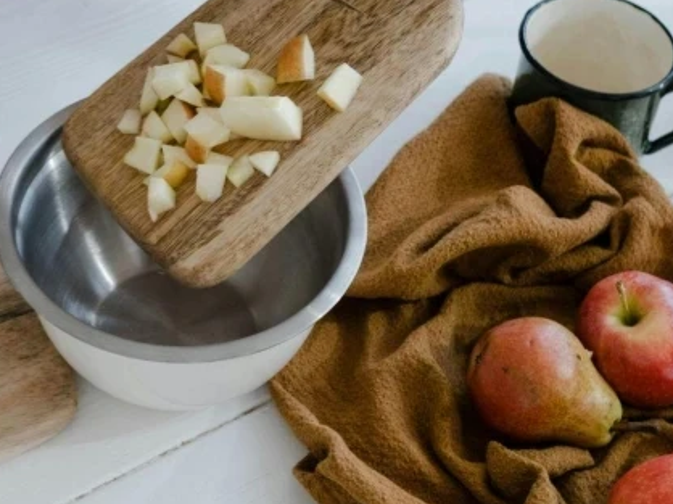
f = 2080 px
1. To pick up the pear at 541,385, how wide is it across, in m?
0.061 m
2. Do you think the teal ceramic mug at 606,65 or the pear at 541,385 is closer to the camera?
the pear
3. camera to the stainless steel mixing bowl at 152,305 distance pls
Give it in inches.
45.3 in
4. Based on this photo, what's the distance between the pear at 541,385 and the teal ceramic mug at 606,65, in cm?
26.6 cm
